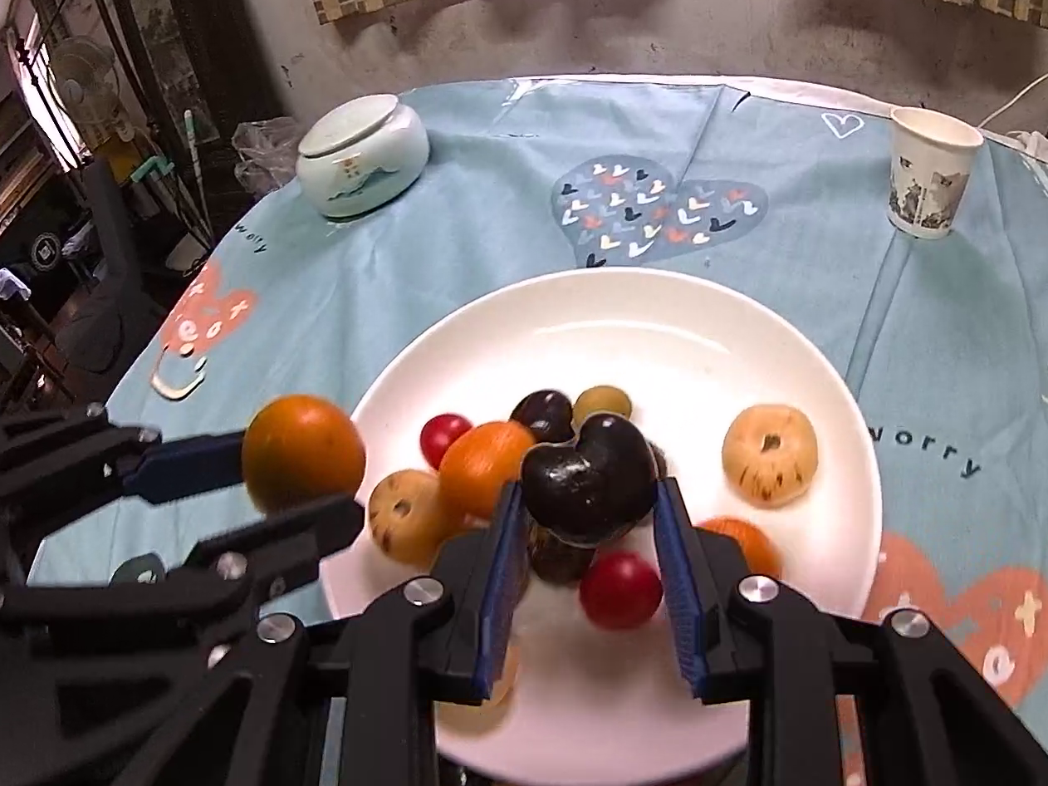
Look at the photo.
[request] To move the paper cup near (933, 149) toward the frame edge it is already nearest, should the wrist yaw left or right?
[reply] Left.
[request] Nudging the paper cup near (933, 149) so it sits nearer the image's vertical centre line means moving it which way, left or right?
[reply] Left.
[request] Moving straight at a fixed speed, which of the dark heart-shaped fruit near (588, 491) or the red fruit near (620, 589) would take the camera fewer seconds to touch?
[reply] The dark heart-shaped fruit.
[request] The paper cup near (933, 149) is smaller than the dark heart-shaped fruit near (588, 491) in real life: true or false?
[reply] False.
